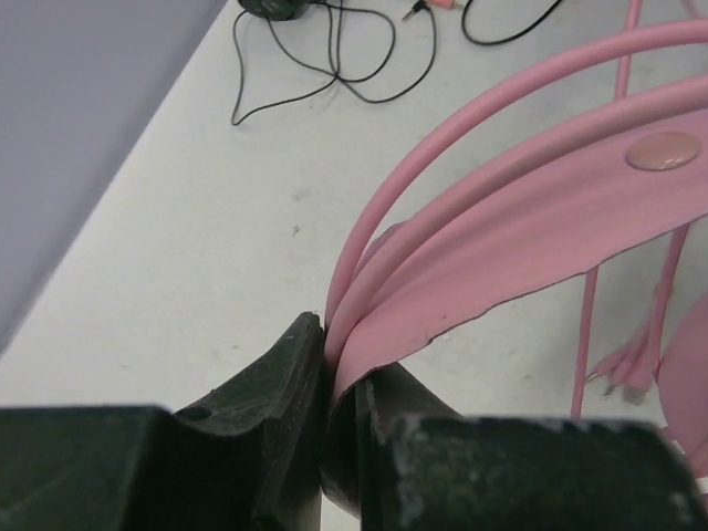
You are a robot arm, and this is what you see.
Q: How far is the surface at (387,168) from the surface at (399,405)?
A: 16.3 in.
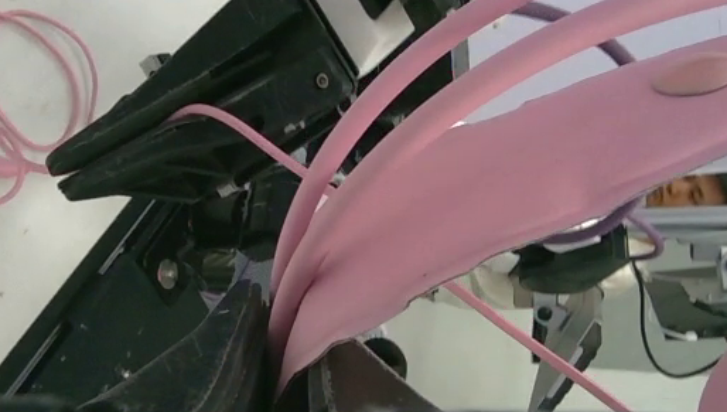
Q: How far is the surface at (164,186) from the surface at (221,310)?
A: 7.1 in.
